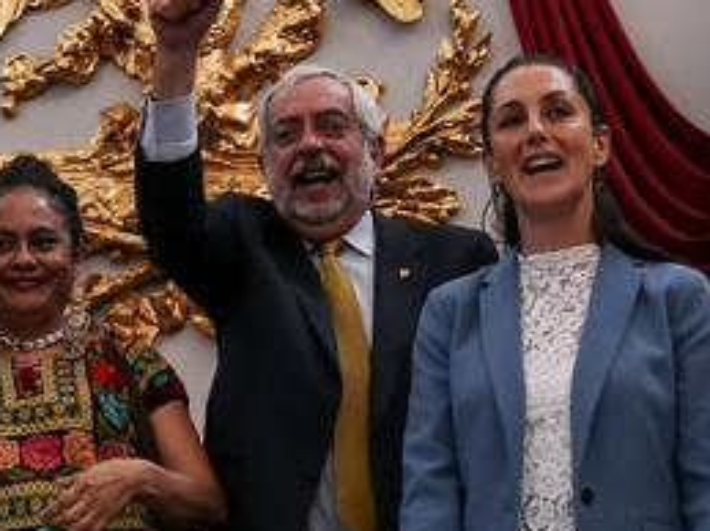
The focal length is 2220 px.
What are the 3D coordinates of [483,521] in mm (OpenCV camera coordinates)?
(138, 278, 2453)

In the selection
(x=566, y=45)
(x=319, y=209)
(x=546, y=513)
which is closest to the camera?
(x=546, y=513)

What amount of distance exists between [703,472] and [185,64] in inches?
31.7

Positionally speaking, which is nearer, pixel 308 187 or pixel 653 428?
pixel 653 428

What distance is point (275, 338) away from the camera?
9.26ft

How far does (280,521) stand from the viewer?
107 inches

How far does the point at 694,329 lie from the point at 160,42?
724 millimetres

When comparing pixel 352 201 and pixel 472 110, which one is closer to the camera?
pixel 352 201

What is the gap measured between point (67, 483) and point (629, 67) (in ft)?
6.96

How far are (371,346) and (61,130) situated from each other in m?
2.06

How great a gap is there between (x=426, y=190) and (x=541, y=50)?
0.36m

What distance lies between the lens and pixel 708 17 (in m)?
4.56

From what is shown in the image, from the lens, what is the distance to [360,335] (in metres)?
2.86

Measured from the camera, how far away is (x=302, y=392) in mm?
2788

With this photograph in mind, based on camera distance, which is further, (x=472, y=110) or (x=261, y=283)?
(x=472, y=110)

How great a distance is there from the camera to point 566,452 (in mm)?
2475

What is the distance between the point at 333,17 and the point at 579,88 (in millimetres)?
2025

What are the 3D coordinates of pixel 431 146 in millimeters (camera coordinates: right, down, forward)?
(155, -243, 4558)

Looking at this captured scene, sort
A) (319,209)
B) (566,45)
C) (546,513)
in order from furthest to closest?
1. (566,45)
2. (319,209)
3. (546,513)

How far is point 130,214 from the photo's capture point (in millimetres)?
4593

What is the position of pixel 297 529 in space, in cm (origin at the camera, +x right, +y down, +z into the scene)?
(-7, 32, 272)

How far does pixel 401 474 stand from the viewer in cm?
268

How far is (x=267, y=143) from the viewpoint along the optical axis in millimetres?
3013
